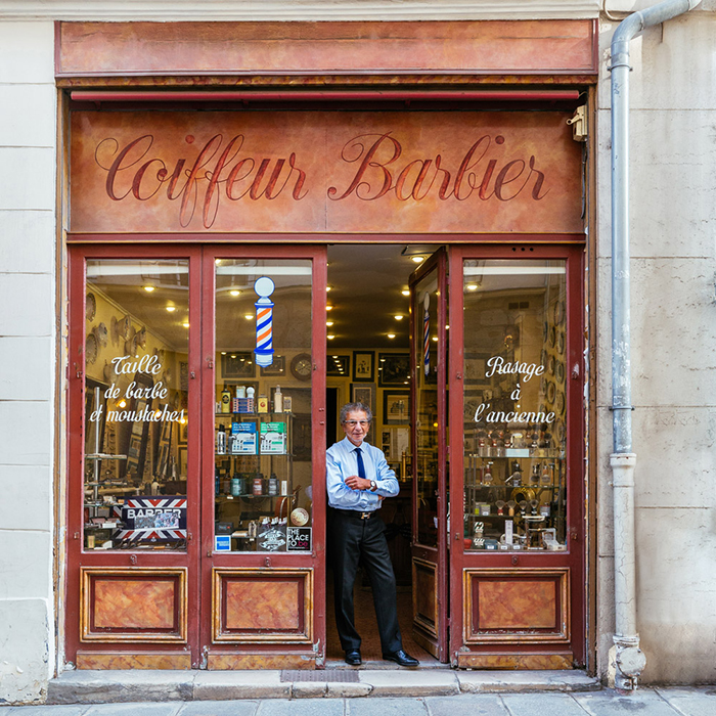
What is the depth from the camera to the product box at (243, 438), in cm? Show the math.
Edge pixels: (243, 422), (243, 454)
Real size parallel to the image plane ~ 24.9 cm
Size in the image = 454 - 422 = 32 px
Focal length ~ 840 px
Distance from the camera = focal length * real size / size in the image = 840 * 24.9 / 32 = 653.6 cm
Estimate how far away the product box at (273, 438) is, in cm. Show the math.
Edge pixels: (273, 421), (273, 454)
Real size parallel to the image plane ~ 25.4 cm
Size in the image = 454 - 421 = 33 px
Distance from the camera = focal length * real size / size in the image = 840 * 25.4 / 33 = 646.5 cm
